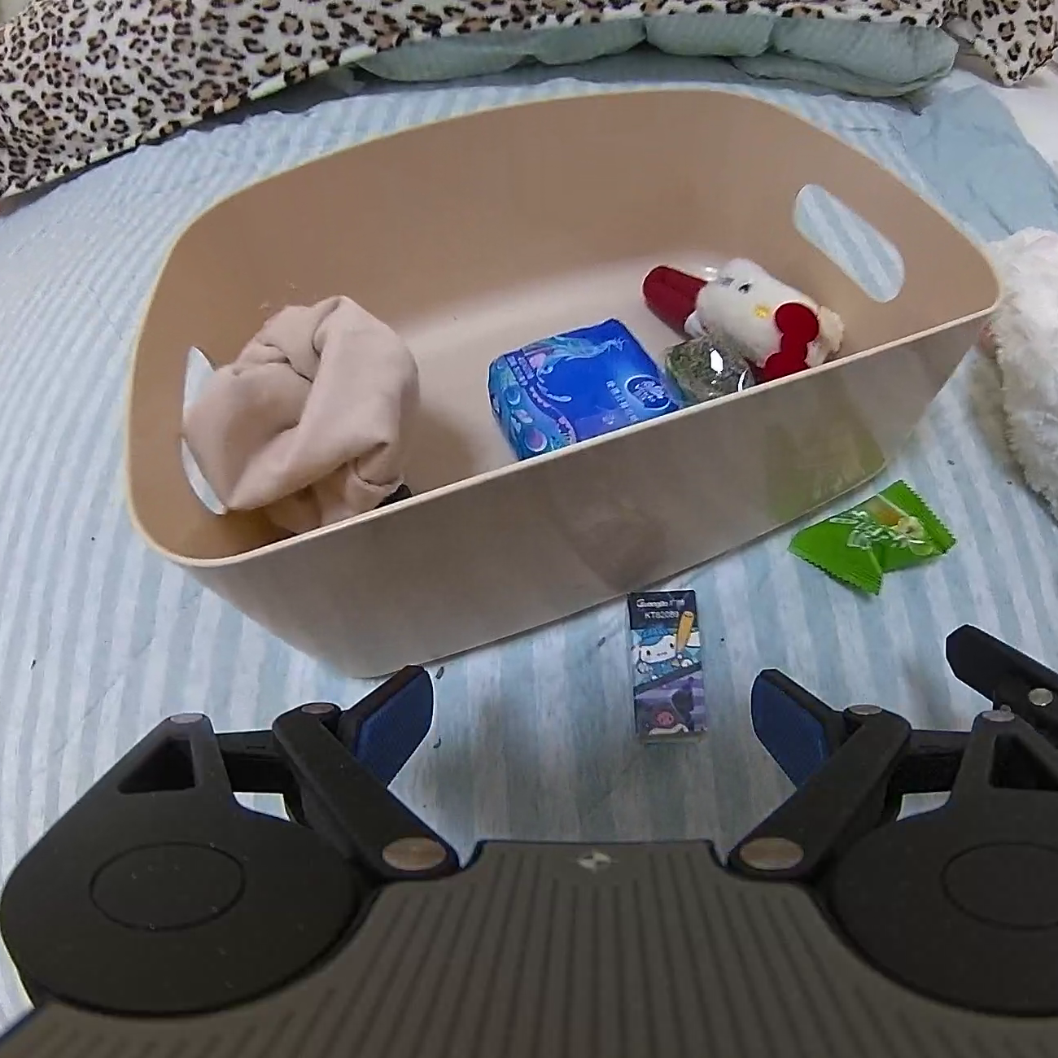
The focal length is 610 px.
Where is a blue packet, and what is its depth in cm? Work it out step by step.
Pixel: (585, 386)
Edges: (493, 413), (653, 360)
Size in pixels = √((653 - 493)² + (413 - 360)²) = 169 px
True size ≈ 7.2 cm
Depth = focal length · true size / size in pixels = 610 · 7.2 / 169 = 26.0 cm
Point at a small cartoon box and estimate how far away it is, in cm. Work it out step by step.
Pixel: (668, 667)
Edges: (631, 666), (702, 662)
Size in pixels = √((702 - 631)² + (666 - 662)²) = 71 px
True size ≈ 2.4 cm
Depth = focal length · true size / size in pixels = 610 · 2.4 / 71 = 20.6 cm
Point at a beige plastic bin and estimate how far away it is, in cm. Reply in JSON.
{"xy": [513, 561], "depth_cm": 16.3}
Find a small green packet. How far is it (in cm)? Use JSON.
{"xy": [703, 371], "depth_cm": 25.3}
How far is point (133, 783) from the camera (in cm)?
6.6
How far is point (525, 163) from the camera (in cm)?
25.8
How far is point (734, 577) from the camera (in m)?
0.243
